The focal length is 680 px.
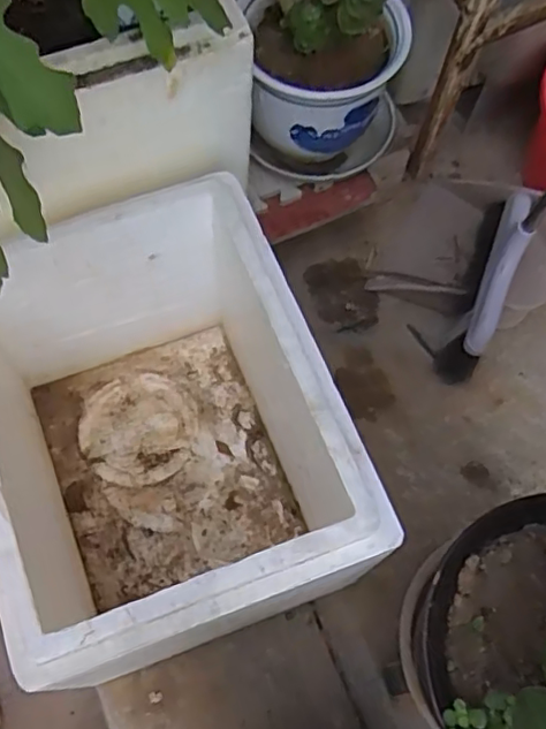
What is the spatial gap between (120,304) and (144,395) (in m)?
0.158

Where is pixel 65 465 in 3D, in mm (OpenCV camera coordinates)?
(-293, 144, 939)

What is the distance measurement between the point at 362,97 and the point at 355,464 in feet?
1.637

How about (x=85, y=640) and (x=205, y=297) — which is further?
(x=205, y=297)

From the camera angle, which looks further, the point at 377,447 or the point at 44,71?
the point at 377,447

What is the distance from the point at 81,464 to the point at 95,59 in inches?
20.20

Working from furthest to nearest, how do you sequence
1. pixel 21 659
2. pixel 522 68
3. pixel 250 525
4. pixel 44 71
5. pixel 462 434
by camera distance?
pixel 522 68 → pixel 462 434 → pixel 250 525 → pixel 21 659 → pixel 44 71

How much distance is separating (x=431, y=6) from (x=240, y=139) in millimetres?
470

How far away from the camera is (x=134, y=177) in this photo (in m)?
0.807

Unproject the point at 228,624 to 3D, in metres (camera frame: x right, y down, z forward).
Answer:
(-0.061, 0.355, 0.897)

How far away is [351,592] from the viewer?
3.023 feet

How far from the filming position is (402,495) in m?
0.981

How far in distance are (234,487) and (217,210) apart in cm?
37.8

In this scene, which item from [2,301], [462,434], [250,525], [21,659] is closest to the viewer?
[21,659]

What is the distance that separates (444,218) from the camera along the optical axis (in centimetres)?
114.2

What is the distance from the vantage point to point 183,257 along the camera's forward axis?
83.7cm

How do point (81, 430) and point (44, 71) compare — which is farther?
point (81, 430)

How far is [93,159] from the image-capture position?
2.509 ft

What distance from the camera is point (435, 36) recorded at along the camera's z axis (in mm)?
1138

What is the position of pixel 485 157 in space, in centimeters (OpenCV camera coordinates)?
(36.4, -35.2, 124.0)

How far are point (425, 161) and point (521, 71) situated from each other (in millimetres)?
199

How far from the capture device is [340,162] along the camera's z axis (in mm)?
1047

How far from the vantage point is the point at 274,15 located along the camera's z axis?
37.64 inches
